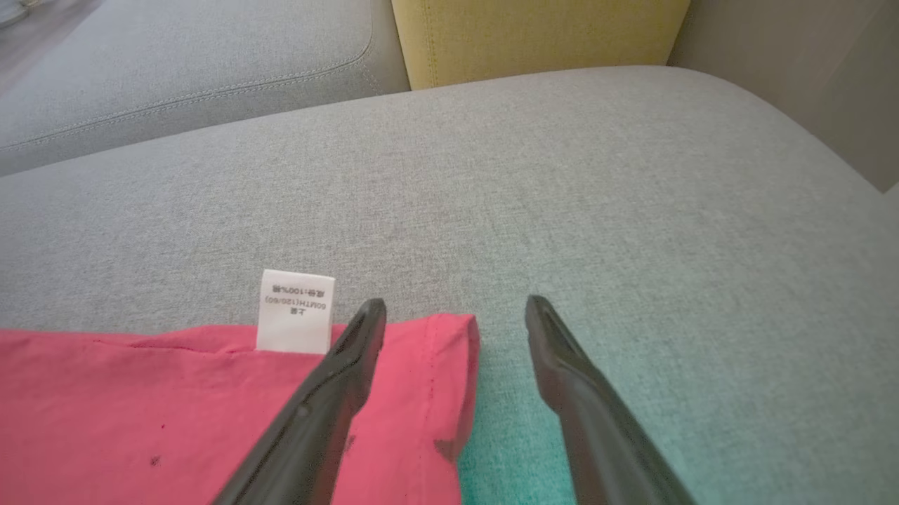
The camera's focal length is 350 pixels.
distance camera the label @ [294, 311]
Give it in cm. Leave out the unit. 12.6
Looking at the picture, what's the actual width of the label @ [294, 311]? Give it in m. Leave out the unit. 0.026
